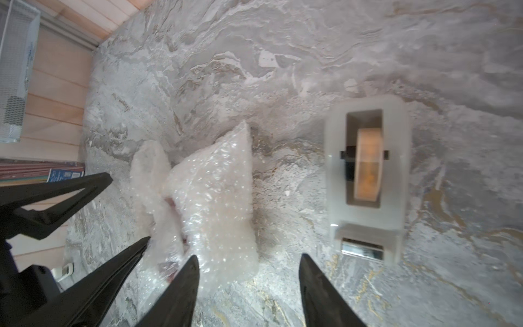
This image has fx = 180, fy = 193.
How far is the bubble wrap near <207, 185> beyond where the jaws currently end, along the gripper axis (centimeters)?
7.9
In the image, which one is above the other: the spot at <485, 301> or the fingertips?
the fingertips
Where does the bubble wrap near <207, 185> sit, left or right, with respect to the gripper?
left
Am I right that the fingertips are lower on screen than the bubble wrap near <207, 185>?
yes
